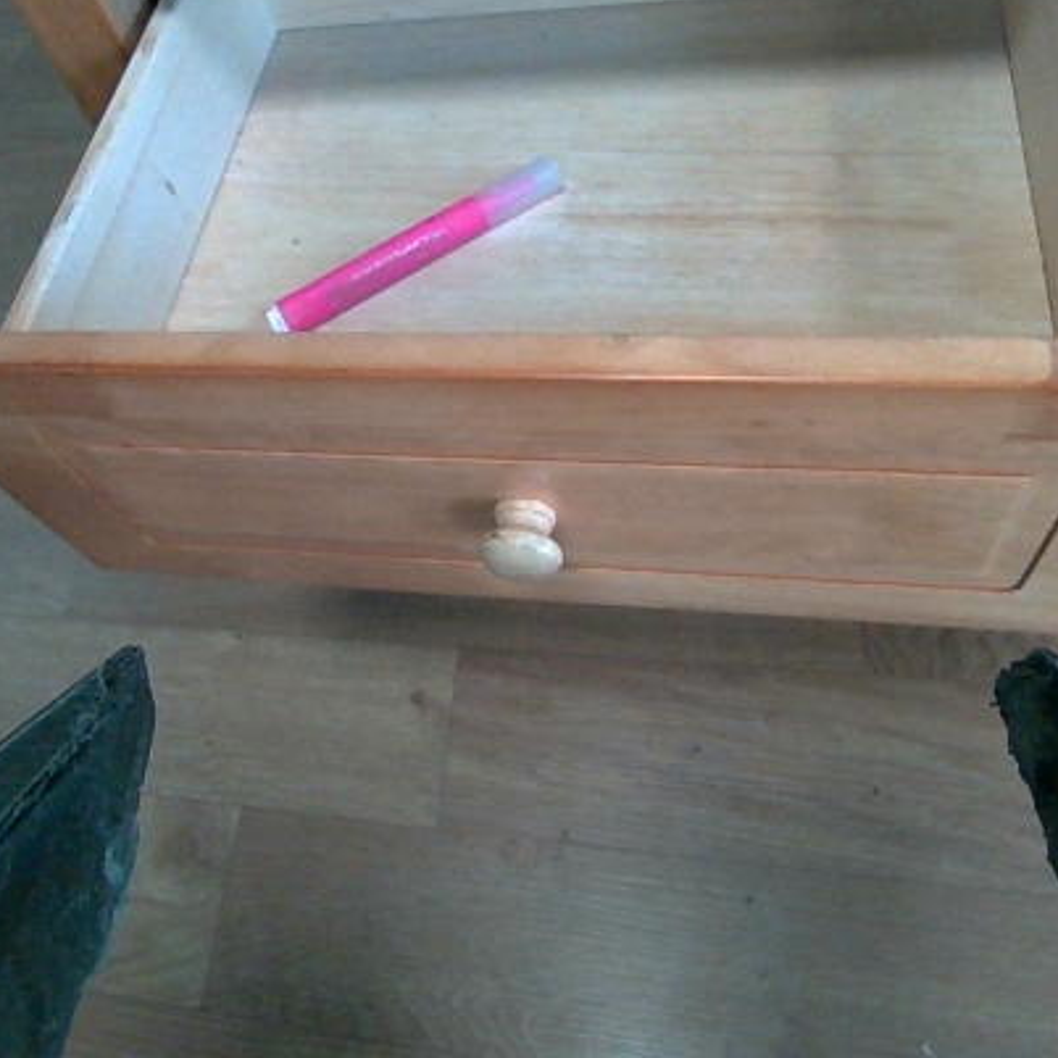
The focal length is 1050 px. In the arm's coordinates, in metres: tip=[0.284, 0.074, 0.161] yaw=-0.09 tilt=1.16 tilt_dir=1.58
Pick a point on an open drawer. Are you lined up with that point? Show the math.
Open drawer: pixel (740, 440)
Spot straight below the gripper: below the picture
Offset right in the picture ≈ 0.032 m
Offset up in the picture ≈ 0.117 m
Picture right, in the arm's axes = (cos(yaw), sin(yaw)) = (cos(-0.09), sin(-0.09)) = (0.996, -0.090)
Picture up, in the arm's axes = (-sin(yaw), cos(yaw)) = (0.090, 0.996)
Move = offset right × picture right + offset up × picture up = 0.032 × (0.996, -0.090) + 0.117 × (0.090, 0.996) = (0.042, 0.114) m
Target = tip + move = (0.284, 0.074) + (0.042, 0.114) = (0.326, 0.188) m
Length of the move = √(0.042² + 0.114²) = 0.121 m
Lined up (within 0.02 m)? 0.121 ≥ 0.02, so no
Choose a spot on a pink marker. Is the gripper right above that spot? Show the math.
Pink marker: pixel (414, 251)
Spot straight below the gripper: below the picture
Offset right in the picture ≈ -0.076 m
Offset up in the picture ≈ 0.265 m
Picture right, in the arm's axes = (cos(yaw), sin(yaw)) = (cos(-0.09), sin(-0.09)) = (0.996, -0.090)
Picture up, in the arm's axes = (-sin(yaw), cos(yaw)) = (0.090, 0.996)
Move = offset right × picture right + offset up × picture up = -0.076 × (0.996, -0.090) + 0.265 × (0.090, 0.996) = (-0.052, 0.271) m
Target = tip + move = (0.284, 0.074) + (-0.052, 0.271) = (0.232, 0.345) m
Length of the move = √((-0.052)² + 0.271²) = 0.276 m
Lined up (within 0.02 m)? 0.276 ≥ 0.02, so no
